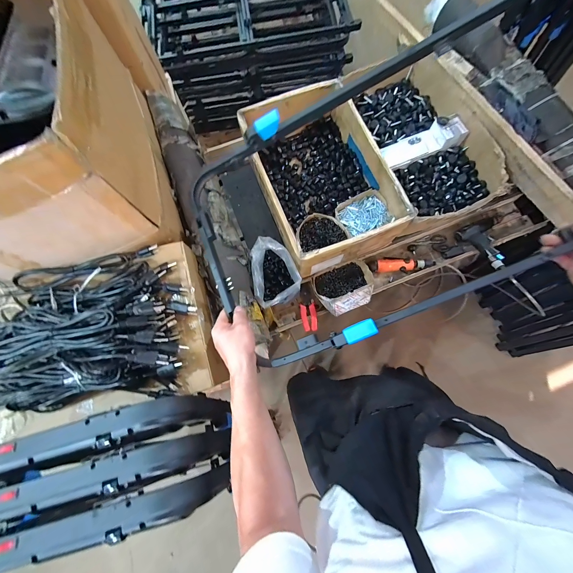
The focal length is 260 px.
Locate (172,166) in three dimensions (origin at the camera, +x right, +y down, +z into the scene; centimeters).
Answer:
(-32.6, -34.3, 73.7)

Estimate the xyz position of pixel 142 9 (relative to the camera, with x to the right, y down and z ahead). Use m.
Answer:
(-0.761, -1.464, 1.362)

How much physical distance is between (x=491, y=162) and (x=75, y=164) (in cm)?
105.8

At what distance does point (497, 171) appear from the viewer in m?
0.79

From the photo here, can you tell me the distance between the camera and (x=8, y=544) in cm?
38.0

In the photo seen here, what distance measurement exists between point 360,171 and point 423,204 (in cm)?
23.8

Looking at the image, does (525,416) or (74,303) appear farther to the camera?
(525,416)

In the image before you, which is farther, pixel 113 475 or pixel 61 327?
pixel 61 327

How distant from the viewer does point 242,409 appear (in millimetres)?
437

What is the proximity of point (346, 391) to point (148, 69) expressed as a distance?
3.797ft

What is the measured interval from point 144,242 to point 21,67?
1.067 feet

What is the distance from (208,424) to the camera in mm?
563

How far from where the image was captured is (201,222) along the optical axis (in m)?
0.60

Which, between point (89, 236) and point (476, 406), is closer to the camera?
point (89, 236)

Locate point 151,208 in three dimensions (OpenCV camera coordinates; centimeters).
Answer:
(-29.7, -17.1, 56.7)

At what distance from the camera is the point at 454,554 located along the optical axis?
209mm

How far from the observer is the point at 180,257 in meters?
0.60

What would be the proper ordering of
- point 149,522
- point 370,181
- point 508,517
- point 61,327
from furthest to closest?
point 370,181
point 61,327
point 149,522
point 508,517

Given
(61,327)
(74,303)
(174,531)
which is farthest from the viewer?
(174,531)

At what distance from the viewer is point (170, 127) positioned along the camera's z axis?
0.78 m

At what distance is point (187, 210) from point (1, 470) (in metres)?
0.62

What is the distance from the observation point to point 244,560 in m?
0.30

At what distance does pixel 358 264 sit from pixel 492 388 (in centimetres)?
122.2
